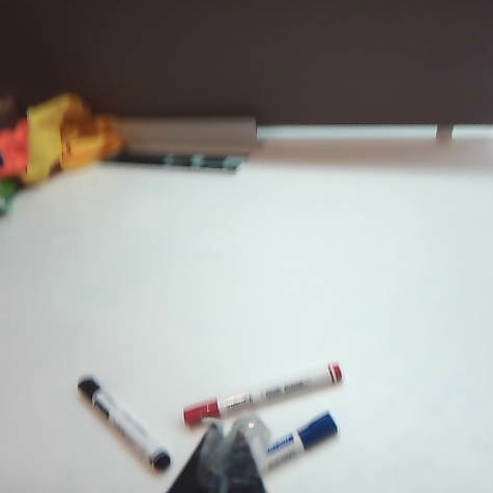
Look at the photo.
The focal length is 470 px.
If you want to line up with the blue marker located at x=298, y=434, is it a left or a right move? right
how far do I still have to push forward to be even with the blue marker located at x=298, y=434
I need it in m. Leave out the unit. 0.184
